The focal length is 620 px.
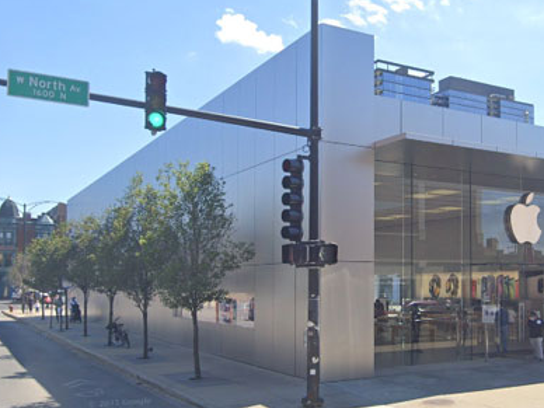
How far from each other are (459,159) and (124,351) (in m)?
14.0

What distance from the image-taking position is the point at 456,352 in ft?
64.7

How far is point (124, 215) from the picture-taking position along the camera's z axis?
2201 centimetres

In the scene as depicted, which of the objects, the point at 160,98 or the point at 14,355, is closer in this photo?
the point at 160,98

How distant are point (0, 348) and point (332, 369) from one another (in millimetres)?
15929

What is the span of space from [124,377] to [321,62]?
1041 cm

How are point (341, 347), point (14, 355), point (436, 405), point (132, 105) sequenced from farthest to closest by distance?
point (14, 355) → point (341, 347) → point (436, 405) → point (132, 105)

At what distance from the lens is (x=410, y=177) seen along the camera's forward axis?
749 inches

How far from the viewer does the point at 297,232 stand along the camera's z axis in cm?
1264

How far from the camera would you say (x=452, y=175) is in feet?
65.6

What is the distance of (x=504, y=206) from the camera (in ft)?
71.1

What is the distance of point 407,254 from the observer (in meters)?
18.6

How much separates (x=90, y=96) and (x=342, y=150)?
7659 millimetres

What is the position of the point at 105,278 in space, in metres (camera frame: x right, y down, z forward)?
(-6.63, 2.96, 24.45)

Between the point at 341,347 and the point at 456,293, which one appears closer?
the point at 341,347

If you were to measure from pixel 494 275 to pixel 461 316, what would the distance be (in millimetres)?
2001

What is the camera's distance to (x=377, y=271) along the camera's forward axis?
17.7 meters

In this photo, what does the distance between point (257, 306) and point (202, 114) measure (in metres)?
8.80

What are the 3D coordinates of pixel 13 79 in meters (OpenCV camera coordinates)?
(-4.18, -2.02, 9.91)

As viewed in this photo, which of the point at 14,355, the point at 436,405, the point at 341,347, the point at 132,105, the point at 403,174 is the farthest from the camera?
the point at 14,355

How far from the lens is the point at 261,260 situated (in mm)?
18792

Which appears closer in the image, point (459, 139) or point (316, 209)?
point (316, 209)

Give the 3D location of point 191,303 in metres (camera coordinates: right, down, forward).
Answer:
(-2.16, 2.66, 16.47)
